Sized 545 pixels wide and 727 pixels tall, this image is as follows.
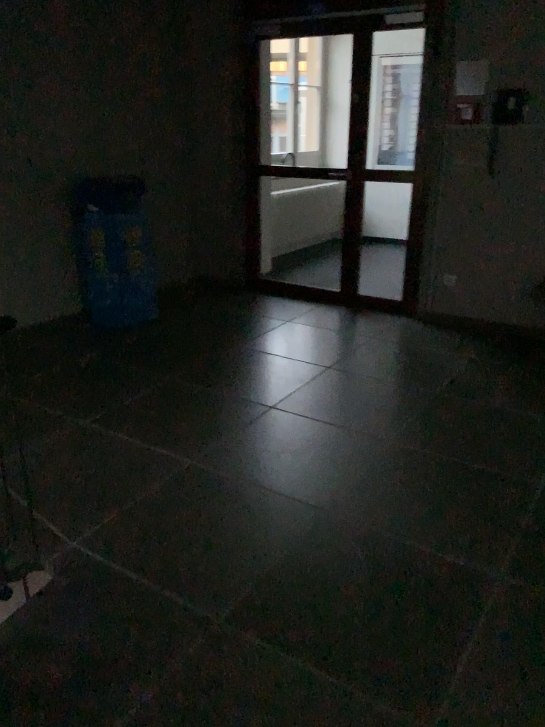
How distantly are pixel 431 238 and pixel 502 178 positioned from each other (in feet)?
2.19

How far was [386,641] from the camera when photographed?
5.92ft

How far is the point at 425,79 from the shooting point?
169 inches

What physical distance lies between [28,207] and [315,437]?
8.60 feet

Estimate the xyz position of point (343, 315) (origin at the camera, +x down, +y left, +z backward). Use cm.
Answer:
(-32, -57, -480)

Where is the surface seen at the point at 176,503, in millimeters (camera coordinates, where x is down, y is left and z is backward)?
(600, 389, -2477)

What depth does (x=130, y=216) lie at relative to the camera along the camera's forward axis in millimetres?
4227

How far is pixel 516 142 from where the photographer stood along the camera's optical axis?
4023 millimetres

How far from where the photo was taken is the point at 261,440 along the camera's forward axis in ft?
9.67

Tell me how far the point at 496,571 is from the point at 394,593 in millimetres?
385

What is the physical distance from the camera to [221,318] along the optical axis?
4742 mm

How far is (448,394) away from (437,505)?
3.63ft

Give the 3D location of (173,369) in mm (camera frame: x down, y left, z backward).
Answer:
(85, 613, -3785)

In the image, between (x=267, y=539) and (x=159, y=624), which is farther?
(x=267, y=539)

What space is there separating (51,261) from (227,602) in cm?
321

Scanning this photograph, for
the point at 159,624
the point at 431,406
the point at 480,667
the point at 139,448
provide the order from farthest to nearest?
the point at 431,406 > the point at 139,448 > the point at 159,624 > the point at 480,667

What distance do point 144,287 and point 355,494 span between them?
8.48 ft

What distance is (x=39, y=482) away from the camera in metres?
2.64

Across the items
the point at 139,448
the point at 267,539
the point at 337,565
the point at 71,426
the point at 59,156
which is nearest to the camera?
the point at 337,565

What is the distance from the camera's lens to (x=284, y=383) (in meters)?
3.58

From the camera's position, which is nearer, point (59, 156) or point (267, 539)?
point (267, 539)

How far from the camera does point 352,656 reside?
1754mm

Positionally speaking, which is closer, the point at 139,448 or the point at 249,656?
the point at 249,656
